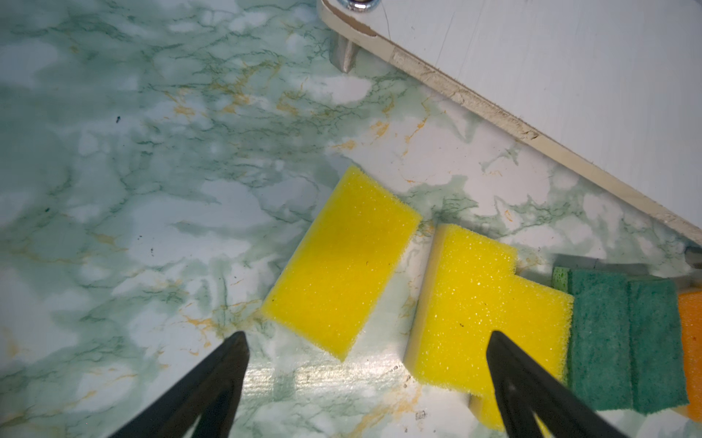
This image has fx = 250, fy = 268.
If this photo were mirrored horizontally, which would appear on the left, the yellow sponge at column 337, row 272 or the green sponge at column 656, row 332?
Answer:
the green sponge
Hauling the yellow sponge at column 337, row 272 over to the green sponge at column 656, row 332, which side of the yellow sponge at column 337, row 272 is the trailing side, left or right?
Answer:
left
